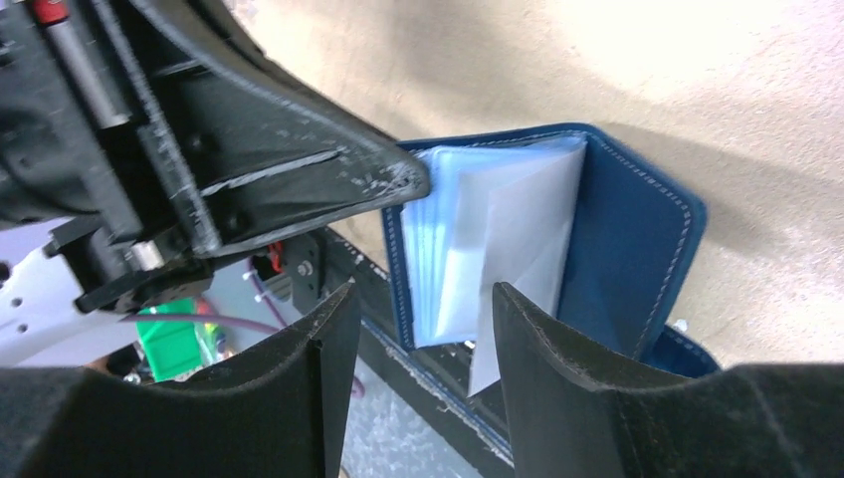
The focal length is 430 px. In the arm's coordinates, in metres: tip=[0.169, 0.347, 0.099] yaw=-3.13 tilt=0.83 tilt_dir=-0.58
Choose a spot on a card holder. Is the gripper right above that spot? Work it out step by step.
Card holder: at (626, 239)
Spot straight below the gripper: (488, 252)
Offset right in the picture ≈ 0.039 m
Offset up in the picture ≈ 0.004 m
Picture right, in the arm's axes = (cos(yaw), sin(yaw)) = (cos(-3.13), sin(-3.13)) = (-1.000, -0.012)
Picture up, in the arm's axes = (-sin(yaw), cos(yaw)) = (0.012, -1.000)
Move = offset right × picture right + offset up × picture up = 0.039 × (-1.000, -0.012) + 0.004 × (0.012, -1.000) = (-0.039, -0.004) m
Goal = tip + move = (0.169, 0.347) + (-0.039, -0.004) = (0.130, 0.343) m
Length of the move = √((-0.039)² + (-0.004)²) = 0.039 m
Lined up (within 0.02 m)? 0.039 ≥ 0.02, so no
